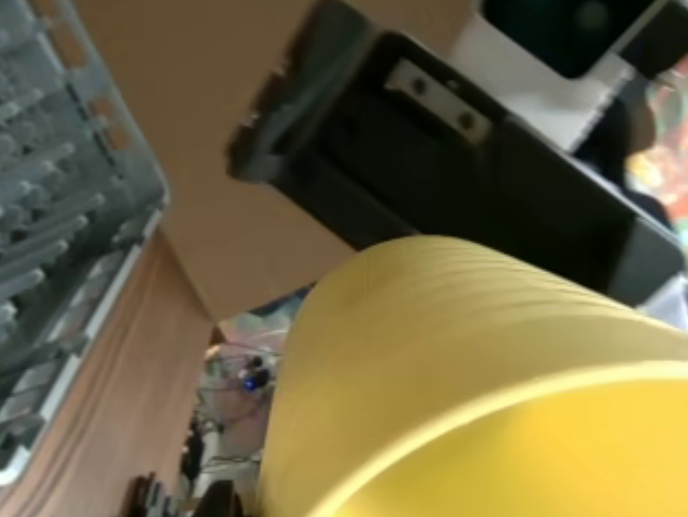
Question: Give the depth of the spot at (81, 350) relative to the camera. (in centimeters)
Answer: 46.0 centimeters

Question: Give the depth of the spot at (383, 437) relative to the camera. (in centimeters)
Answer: 6.2 centimeters

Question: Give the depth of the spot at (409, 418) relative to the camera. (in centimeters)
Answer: 6.3 centimeters

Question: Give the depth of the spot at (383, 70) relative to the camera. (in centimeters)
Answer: 24.1 centimeters

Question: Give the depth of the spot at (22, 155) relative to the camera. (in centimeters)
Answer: 61.8 centimeters

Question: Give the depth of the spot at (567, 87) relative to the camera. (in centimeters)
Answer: 23.1 centimeters

